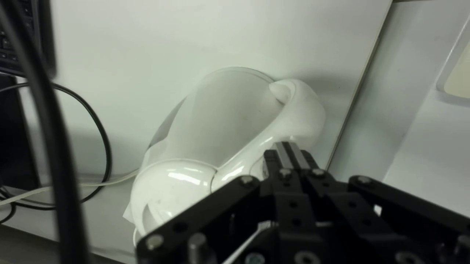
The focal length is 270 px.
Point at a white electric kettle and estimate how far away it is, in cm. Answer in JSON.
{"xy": [243, 111], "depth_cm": 24.5}
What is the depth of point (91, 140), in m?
0.492
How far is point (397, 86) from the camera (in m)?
0.273
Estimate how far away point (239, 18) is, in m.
0.356
